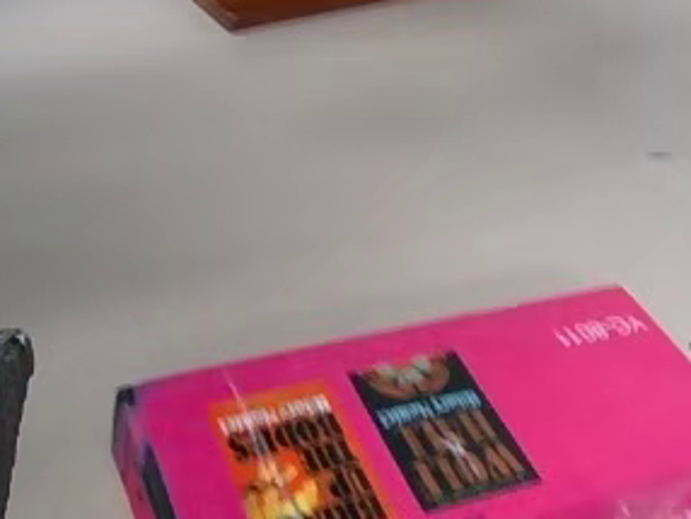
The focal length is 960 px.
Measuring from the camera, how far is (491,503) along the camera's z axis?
19.7 cm

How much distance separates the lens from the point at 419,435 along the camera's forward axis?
0.208 metres

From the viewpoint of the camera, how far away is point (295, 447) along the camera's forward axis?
0.201 metres

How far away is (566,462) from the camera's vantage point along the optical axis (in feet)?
0.688

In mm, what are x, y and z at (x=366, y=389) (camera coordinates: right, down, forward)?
(4, 30, 216)

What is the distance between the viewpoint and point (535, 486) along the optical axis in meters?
0.203

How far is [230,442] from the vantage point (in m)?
0.200

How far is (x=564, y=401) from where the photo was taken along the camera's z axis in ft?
0.735

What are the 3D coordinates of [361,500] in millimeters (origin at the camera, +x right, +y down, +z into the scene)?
(3, 49, 193)

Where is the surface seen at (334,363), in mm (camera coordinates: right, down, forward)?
(-3, 24, 222)

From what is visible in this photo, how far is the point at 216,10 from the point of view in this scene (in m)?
0.427

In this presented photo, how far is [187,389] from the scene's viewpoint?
0.686ft

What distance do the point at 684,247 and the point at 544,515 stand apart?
18.9 centimetres

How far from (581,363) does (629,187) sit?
0.165 m
